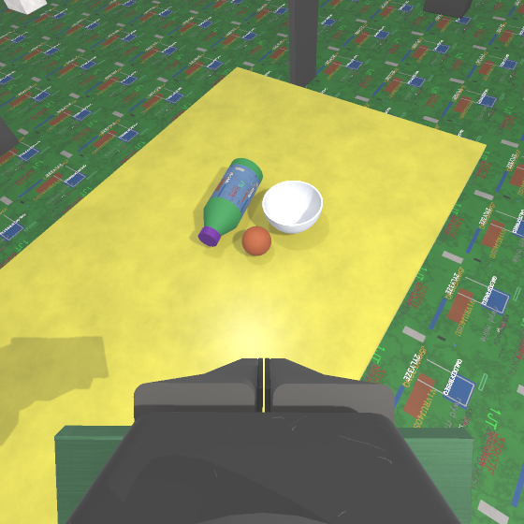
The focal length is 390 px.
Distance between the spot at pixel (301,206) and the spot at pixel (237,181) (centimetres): 10.7
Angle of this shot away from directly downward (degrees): 34
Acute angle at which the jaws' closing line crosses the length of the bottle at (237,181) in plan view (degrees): 69
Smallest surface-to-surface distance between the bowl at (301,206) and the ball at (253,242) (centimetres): 1.1
